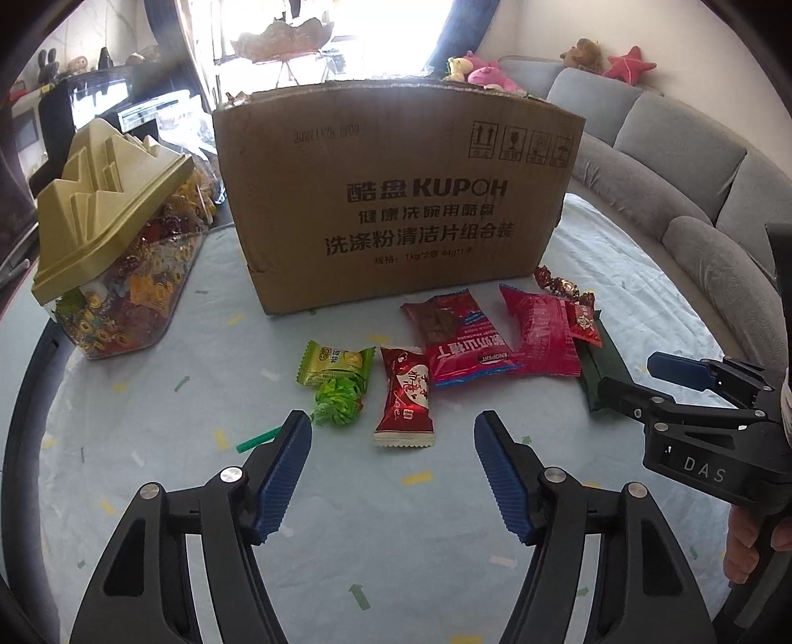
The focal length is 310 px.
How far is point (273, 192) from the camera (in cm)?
14.1
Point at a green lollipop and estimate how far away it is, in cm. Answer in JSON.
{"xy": [338, 404], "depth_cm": 15.0}
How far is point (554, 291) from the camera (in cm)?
22.8
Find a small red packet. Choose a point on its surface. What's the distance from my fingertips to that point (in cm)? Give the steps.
Where the fingertips would meet: pixel (391, 416), depth: about 13.1 cm
Small red packet: pixel (409, 397), depth: about 15.5 cm
Forward = object depth - fingertip depth = 15.5 - 13.1 = 2.4 cm
Right of the fingertips: about 0.9 cm
Down from the fingertips: about -0.4 cm
Total distance = sqrt(forward^2 + right^2 + down^2) = sqrt(2.4^2 + 0.9^2 + (-0.4)^2) = 2.6 cm
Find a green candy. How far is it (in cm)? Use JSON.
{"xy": [336, 365], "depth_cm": 17.2}
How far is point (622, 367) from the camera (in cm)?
17.6
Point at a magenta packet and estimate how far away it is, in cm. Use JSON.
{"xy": [540, 332], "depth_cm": 17.5}
